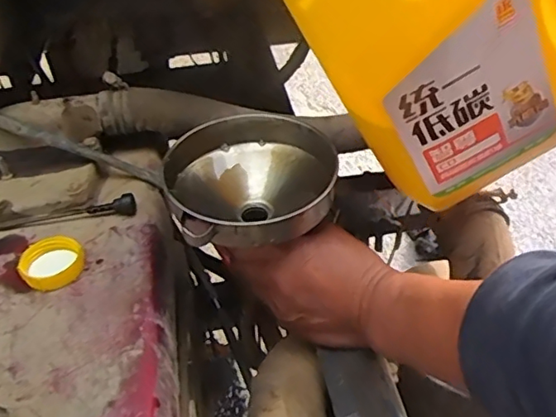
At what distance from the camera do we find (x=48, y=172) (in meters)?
0.511

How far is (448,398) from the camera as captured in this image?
494 millimetres

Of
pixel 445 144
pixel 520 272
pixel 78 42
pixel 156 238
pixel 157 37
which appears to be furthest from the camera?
pixel 157 37

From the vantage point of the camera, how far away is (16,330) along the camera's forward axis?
0.398 meters

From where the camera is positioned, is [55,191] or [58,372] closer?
[58,372]

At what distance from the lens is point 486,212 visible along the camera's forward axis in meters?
0.505

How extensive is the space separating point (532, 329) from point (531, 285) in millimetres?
33

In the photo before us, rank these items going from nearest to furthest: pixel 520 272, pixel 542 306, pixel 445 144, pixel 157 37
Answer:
pixel 542 306
pixel 520 272
pixel 445 144
pixel 157 37

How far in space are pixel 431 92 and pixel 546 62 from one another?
0.086 metres

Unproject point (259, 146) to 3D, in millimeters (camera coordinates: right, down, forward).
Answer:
(-17, -56, 507)

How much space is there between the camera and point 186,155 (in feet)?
1.558

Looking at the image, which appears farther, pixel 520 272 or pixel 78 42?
pixel 78 42

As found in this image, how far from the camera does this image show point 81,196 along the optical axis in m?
0.488

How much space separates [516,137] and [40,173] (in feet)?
1.343

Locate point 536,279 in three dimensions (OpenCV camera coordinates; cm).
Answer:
(13.5, 3.7, 29.1)

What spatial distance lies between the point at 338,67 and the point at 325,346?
22.7 centimetres

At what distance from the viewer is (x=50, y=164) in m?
0.516

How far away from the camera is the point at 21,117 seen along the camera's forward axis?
51.0 cm

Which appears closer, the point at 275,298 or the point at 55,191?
the point at 275,298

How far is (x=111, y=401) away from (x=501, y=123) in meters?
0.337

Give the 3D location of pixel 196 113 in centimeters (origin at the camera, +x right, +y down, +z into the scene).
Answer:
(-8.1, -9.4, 55.1)

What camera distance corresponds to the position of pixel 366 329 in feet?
1.399
